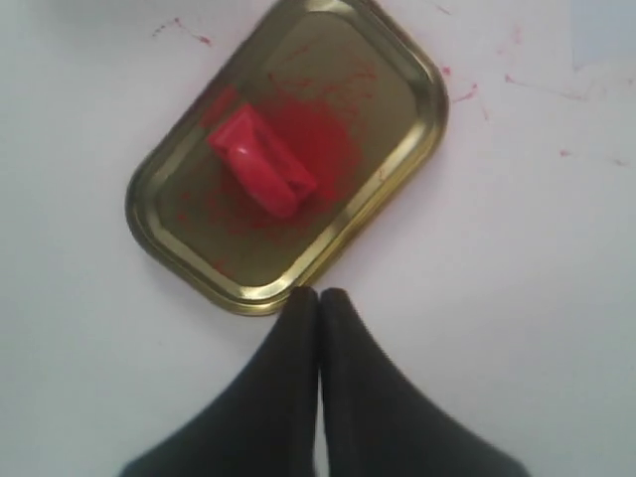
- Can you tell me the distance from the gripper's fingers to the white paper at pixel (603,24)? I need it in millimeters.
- about 198 millimetres
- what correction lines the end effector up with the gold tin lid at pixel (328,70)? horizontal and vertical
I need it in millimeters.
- 7 millimetres right and 58 millimetres up
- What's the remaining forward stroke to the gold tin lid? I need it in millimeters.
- about 112 millimetres
